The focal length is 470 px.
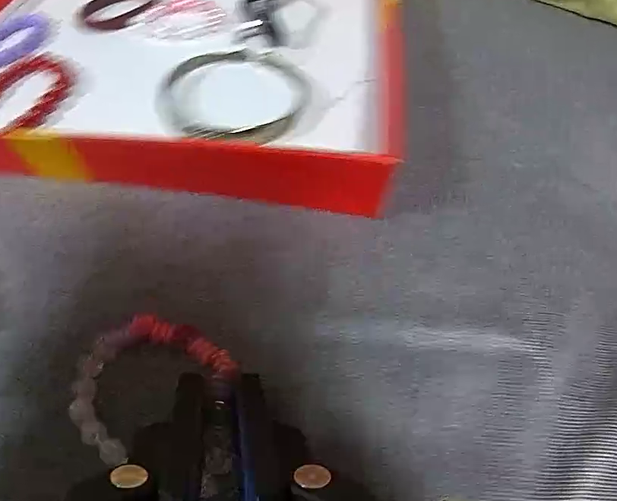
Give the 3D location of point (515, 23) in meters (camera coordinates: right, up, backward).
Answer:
(0.157, 0.160, -0.286)

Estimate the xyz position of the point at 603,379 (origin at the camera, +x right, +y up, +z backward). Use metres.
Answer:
(0.107, -0.043, -0.137)

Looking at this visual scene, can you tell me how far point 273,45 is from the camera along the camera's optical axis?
220 mm

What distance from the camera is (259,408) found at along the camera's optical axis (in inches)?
3.89

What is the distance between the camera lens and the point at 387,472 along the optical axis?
11.7 centimetres

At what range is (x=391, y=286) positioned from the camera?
151 mm

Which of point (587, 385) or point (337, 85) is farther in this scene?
point (337, 85)

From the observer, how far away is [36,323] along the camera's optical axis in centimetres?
13.1

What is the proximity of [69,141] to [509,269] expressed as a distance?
0.539 feet

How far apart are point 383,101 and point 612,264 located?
12.1 cm

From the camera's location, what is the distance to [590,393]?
13.3cm

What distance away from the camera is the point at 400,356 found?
13.7 centimetres

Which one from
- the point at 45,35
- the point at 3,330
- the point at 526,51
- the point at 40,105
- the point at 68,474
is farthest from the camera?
the point at 526,51

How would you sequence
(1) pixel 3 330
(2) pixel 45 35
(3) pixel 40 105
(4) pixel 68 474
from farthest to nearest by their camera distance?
(2) pixel 45 35
(3) pixel 40 105
(1) pixel 3 330
(4) pixel 68 474

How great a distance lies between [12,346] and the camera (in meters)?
0.125

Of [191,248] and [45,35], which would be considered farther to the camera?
[45,35]

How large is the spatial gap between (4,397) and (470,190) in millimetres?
184

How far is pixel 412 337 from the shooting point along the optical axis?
14.1cm

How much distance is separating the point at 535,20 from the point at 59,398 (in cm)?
37.9

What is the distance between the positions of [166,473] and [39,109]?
0.178 m

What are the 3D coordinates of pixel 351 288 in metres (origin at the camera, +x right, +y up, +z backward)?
(0.014, -0.012, -0.149)

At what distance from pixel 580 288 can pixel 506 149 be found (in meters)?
0.072

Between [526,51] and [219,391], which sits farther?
[526,51]
